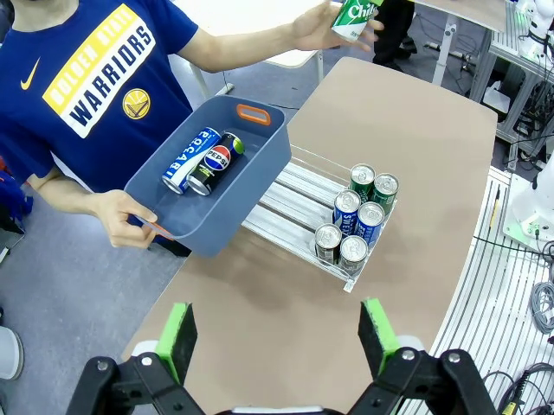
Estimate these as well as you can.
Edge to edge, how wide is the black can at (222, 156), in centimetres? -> around 5.1 cm
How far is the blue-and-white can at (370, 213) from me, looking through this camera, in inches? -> around 22.7 in
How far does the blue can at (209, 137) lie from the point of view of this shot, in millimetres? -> around 591 mm
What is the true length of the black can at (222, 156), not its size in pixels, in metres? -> around 0.133 m
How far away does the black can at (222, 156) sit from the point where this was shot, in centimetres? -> around 57.1 cm
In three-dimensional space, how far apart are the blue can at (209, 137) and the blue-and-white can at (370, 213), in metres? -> around 0.344 m
